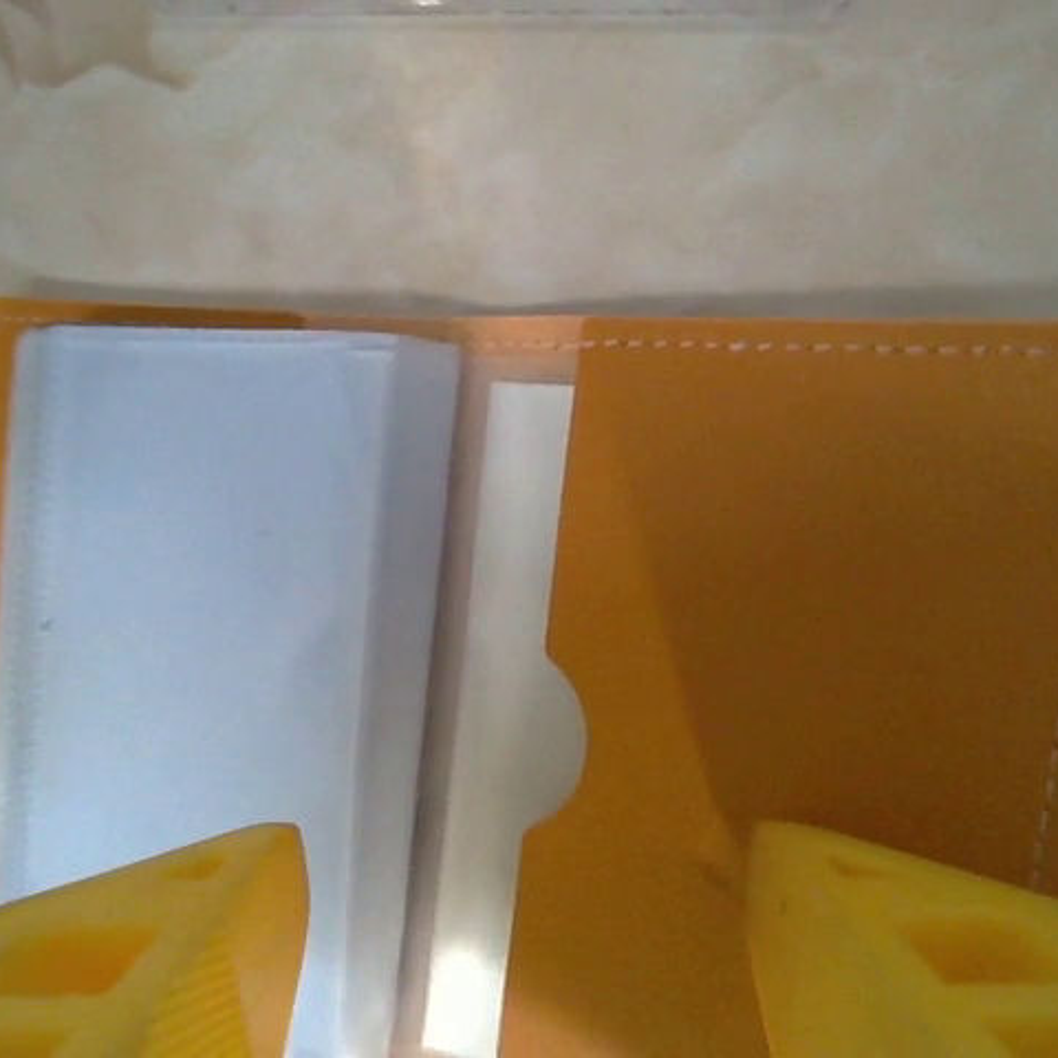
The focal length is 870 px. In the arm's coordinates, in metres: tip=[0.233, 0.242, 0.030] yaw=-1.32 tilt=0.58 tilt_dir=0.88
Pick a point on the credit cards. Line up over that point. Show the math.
Credit cards: pixel (505, 664)
Going straight down, the gripper lands at: (561, 833)
Error right in the image ≈ -0.011 m
Error up in the image ≈ 0.018 m
Image right, in the arm's axes = (cos(yaw), sin(yaw)) = (cos(-1.32), sin(-1.32)) = (0.248, -0.969)
Image up, in the arm's axes = (-sin(yaw), cos(yaw)) = (0.969, 0.248)
Move = error right * image right + error up * image up = -0.011 * (0.248, -0.969) + 0.018 * (0.969, 0.248) = (0.015, 0.015) m
Goal = tip + move = (0.233, 0.242) + (0.015, 0.015) = (0.248, 0.257) m
Length of the move = sqrt(0.015^2 + 0.015^2) = 0.021 m
Lined up before the move (within 0.02 m)? 0.021 >= 0.02, so no
